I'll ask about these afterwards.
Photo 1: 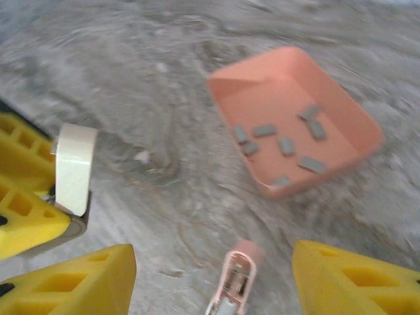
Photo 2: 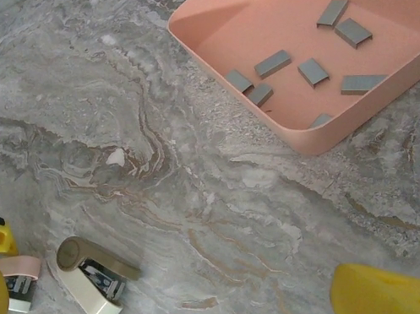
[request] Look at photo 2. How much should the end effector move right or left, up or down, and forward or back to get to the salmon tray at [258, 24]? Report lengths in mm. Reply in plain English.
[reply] To get to the salmon tray at [258, 24]: 84 mm to the right, 55 mm up and 252 mm forward.
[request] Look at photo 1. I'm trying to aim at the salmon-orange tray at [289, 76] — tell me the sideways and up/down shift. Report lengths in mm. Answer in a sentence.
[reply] Jog 110 mm to the right and 22 mm up.
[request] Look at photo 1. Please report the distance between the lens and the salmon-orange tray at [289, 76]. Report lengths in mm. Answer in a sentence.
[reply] The depth is 359 mm.
